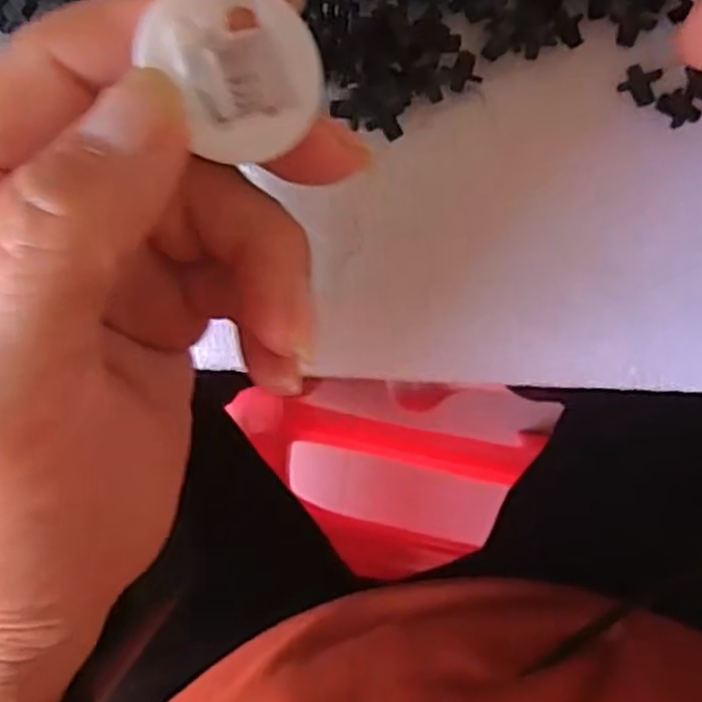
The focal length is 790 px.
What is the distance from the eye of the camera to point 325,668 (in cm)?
30.9

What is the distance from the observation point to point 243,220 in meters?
0.15

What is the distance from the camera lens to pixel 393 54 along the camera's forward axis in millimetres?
199

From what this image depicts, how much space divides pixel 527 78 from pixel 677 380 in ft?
0.28

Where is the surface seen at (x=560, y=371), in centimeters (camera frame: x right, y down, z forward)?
(5.4, 0.5, 21.1)

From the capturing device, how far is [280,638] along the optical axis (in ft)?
1.09

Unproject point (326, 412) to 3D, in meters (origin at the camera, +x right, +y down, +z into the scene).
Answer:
(-0.028, 0.065, 0.855)

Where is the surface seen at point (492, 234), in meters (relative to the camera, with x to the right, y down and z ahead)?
(0.037, -0.031, 0.212)

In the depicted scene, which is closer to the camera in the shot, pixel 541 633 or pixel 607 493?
pixel 541 633

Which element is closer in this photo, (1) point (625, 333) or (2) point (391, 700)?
(1) point (625, 333)

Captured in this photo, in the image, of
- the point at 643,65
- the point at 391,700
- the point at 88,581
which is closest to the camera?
the point at 88,581

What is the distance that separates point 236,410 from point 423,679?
0.51 metres

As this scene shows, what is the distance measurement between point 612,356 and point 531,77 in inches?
2.98

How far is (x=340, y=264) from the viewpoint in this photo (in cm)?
20.8

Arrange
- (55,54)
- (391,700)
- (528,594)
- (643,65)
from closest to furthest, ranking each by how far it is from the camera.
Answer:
1. (55,54)
2. (643,65)
3. (391,700)
4. (528,594)

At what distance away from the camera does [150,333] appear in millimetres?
170

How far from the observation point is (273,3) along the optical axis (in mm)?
134

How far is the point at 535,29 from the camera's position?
0.20 metres

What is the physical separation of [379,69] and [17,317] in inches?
4.99

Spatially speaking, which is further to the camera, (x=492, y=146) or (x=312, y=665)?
(x=312, y=665)

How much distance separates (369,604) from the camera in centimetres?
34.1

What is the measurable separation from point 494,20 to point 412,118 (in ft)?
0.11

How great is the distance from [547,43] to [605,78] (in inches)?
0.70
